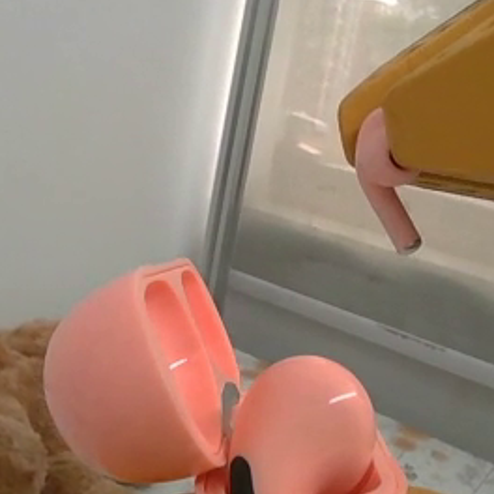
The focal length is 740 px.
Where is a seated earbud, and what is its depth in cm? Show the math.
Location: (302, 440)
Endpoints: (232, 430), (375, 430)
Span in the image = 375 - 232 = 143 px
Actual span ≈ 1.4 cm
Depth = focal length · actual span / span in the image = 740 · 1.4 / 143 = 7.2 cm
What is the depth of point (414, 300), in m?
0.917
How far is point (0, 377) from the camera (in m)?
0.539
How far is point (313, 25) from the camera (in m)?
0.936
